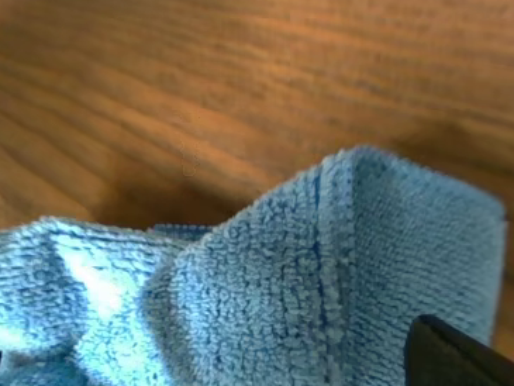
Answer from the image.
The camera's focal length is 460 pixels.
how far ahead along the gripper direction is the fuzzy blue cloth located at column 179, row 328
Report lengths in cm. A rough figure will do. 2
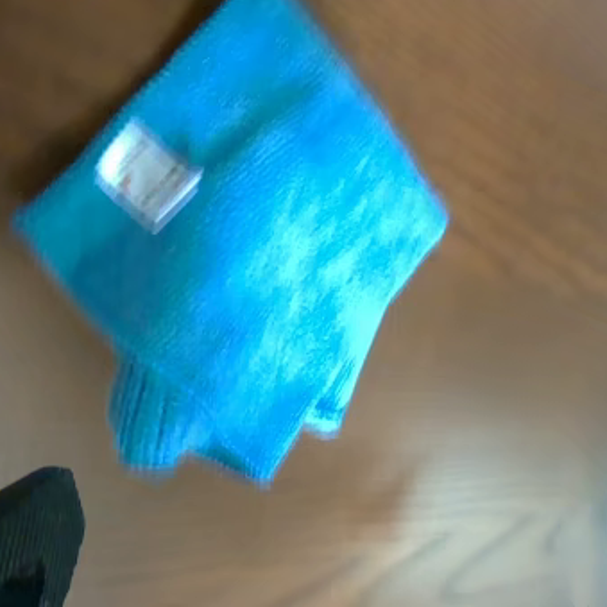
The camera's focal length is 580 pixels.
how far ahead along the gripper direction is the fuzzy blue cloth located at column 237, row 301
Report lengths in cm. A rough figure will do. 10
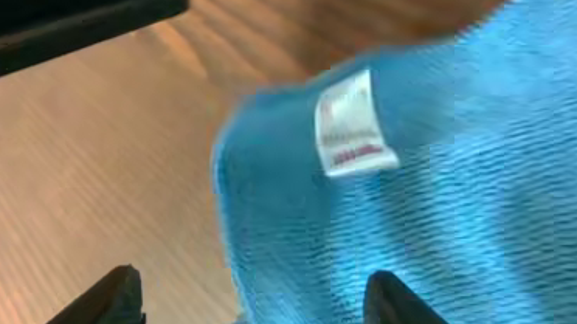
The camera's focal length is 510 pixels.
how far ahead along the gripper direction is the fuzzy blue cloth located at column 557, row 216
Report lengths in cm. A rough figure will do. 5
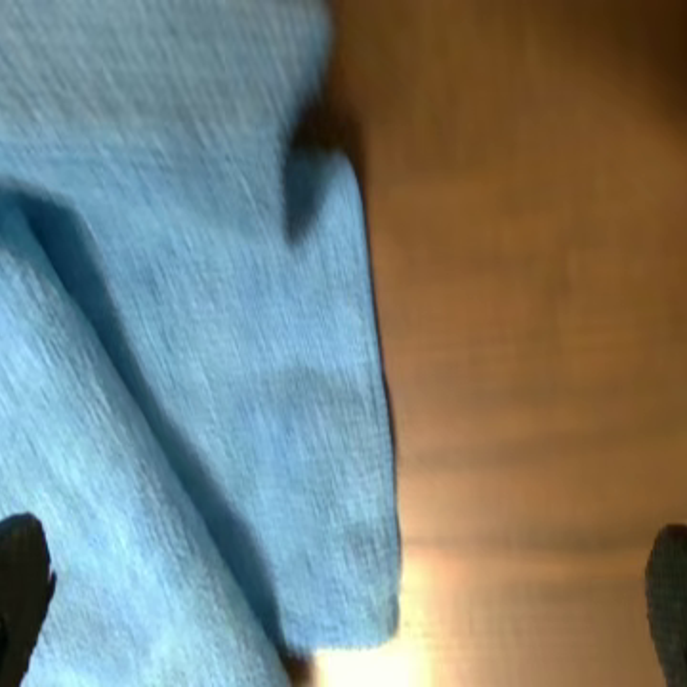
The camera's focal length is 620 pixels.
how far ahead along the gripper direction is the cloth located at column 83, row 254
Report lengths in cm. A rough figure will do. 12
